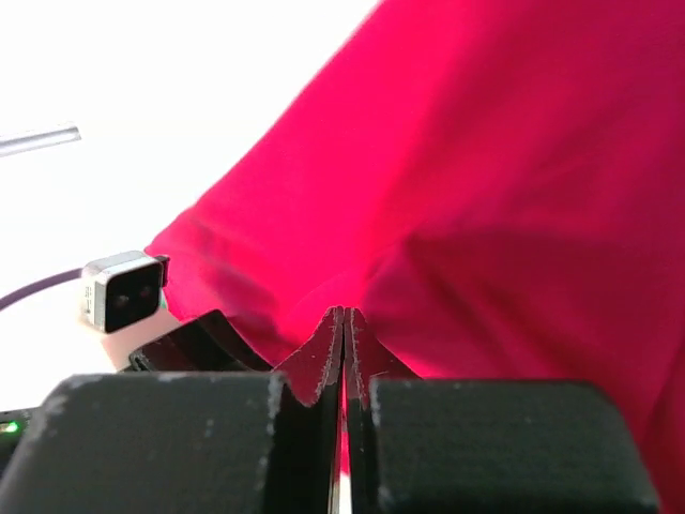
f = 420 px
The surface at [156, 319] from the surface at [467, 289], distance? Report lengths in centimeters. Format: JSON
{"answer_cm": 24.4}
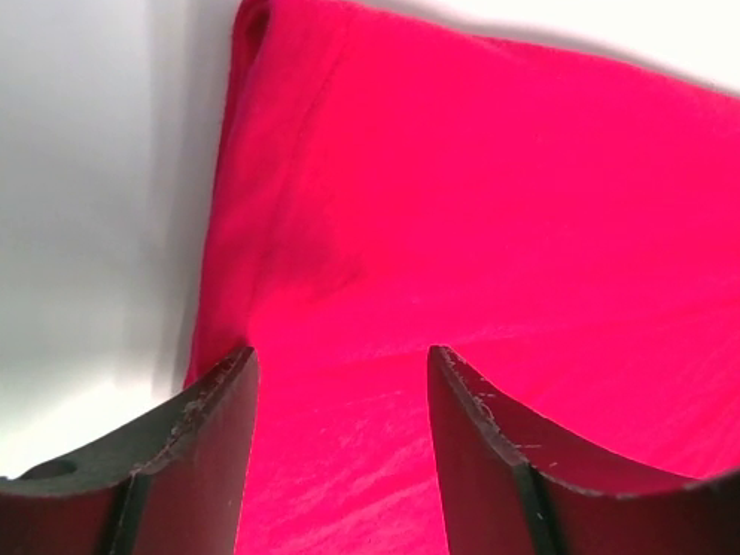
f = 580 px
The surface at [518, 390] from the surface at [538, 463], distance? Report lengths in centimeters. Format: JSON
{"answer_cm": 16.1}
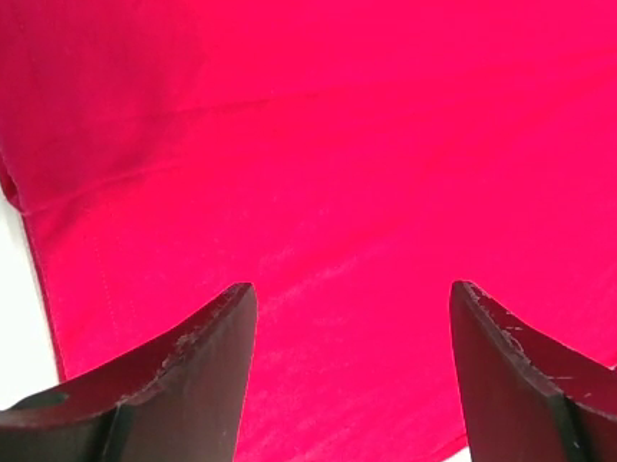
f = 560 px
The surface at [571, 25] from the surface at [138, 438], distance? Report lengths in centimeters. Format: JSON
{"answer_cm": 23.0}
